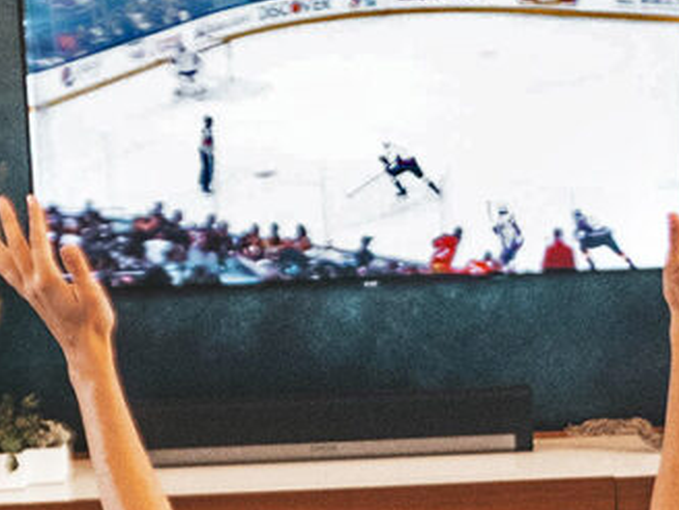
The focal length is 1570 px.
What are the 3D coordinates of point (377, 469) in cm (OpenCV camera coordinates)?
(8, 45, 334)

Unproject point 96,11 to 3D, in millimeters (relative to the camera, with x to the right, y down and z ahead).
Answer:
(-533, -535, 3458)

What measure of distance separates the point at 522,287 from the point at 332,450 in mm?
590

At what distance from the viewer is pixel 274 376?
3.65 meters

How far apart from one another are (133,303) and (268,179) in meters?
0.43

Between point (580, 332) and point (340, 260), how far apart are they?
0.58 m

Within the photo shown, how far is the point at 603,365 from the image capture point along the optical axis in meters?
3.64

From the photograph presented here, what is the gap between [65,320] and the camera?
1400 mm

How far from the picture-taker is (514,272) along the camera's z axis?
354cm

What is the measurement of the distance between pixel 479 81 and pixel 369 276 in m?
0.50

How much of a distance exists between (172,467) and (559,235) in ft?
3.27

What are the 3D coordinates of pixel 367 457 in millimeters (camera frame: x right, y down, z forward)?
(61, 436, 3422)

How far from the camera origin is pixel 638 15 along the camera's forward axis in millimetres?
3459

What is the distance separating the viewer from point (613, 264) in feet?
11.6

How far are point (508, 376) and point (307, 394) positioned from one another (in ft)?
1.54

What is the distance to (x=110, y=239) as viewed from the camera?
3.52 metres

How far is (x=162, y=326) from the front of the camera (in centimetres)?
363

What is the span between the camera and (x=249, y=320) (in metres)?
3.63
